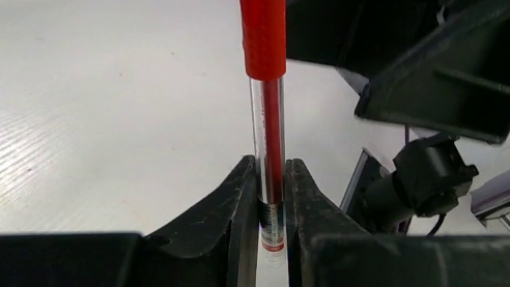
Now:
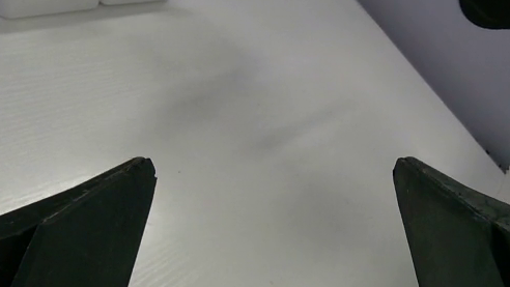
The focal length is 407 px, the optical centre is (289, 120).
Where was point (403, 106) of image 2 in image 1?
hidden
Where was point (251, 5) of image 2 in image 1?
out of view
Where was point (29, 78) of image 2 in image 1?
out of view
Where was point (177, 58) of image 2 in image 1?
[8, 29]
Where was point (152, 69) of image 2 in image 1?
out of view
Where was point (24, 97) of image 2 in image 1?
out of view
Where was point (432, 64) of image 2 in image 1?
hidden
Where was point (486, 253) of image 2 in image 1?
on the gripper
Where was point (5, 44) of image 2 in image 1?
out of view
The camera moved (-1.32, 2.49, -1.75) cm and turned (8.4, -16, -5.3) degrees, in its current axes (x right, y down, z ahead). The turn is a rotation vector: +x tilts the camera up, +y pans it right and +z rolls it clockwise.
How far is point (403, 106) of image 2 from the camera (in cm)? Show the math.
Match in image 1: hidden, so can't triangulate
Depth ≈ 63.6 cm
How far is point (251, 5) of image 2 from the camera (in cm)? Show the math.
Match in image 1: out of view, so can't triangulate
Depth ≈ 56.5 cm
